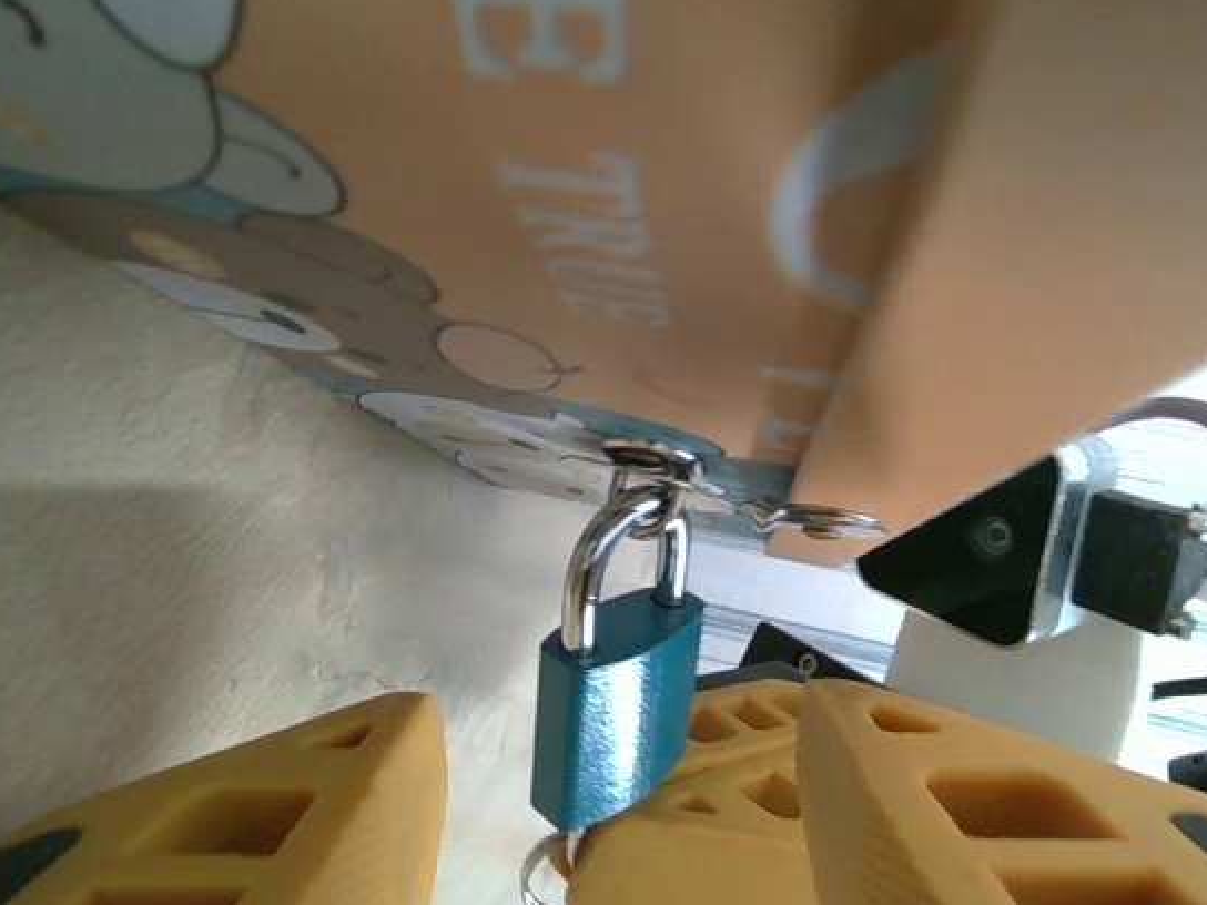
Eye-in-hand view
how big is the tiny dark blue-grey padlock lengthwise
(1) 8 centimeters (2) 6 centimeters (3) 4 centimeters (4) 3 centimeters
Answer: 3
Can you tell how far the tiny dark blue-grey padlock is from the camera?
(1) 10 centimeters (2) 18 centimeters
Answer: 1
